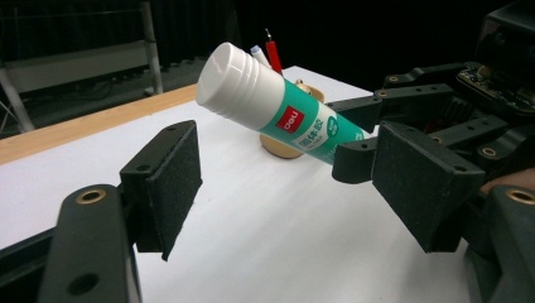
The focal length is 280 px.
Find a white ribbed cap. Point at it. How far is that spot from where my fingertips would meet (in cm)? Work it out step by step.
Where the fingertips would meet: at (291, 156), depth ≈ 11.2 cm
White ribbed cap: at (230, 78), depth ≈ 9.3 cm
Forward = object depth − fingertip depth = 9.3 − 11.2 = -1.9 cm
Right of the fingertips ≈ -2.2 cm
Down from the fingertips ≈ -2.7 cm
Total distance = √(forward² + right² + down²) = √((-1.9)² + (-2.2)² + (-2.7)²) = 4.0 cm
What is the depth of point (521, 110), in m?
0.14
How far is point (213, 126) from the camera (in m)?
0.44
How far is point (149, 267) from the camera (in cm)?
23.4
